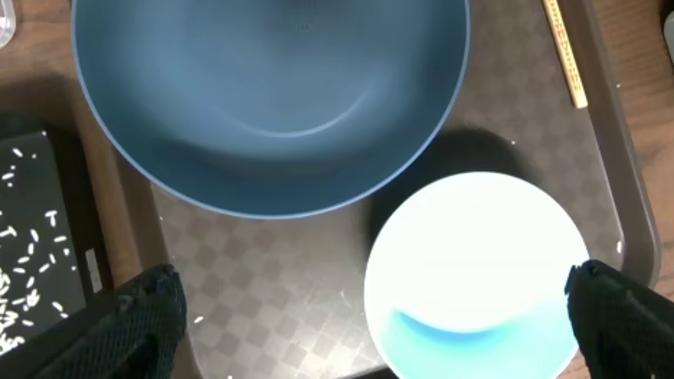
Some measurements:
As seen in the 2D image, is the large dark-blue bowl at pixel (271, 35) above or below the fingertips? above
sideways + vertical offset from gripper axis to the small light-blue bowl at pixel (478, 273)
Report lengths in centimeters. right: 6.4 cm / down: 13.3 cm
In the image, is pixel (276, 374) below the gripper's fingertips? yes
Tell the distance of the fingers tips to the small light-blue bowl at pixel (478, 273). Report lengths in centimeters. 20.5 cm
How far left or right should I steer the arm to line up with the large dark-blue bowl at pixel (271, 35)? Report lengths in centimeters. left: 6.2 cm
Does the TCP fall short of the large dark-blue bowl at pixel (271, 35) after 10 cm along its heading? yes
